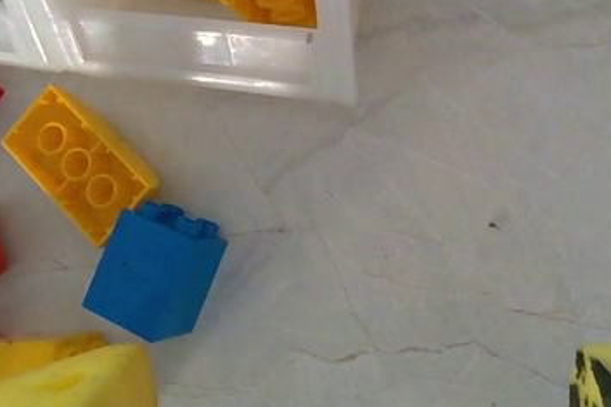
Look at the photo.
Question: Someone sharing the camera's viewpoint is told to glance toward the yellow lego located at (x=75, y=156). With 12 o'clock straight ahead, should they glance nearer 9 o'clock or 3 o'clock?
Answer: 9 o'clock

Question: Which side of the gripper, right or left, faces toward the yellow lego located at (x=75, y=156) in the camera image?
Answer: left

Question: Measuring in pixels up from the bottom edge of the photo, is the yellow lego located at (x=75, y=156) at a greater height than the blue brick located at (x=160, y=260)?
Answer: yes

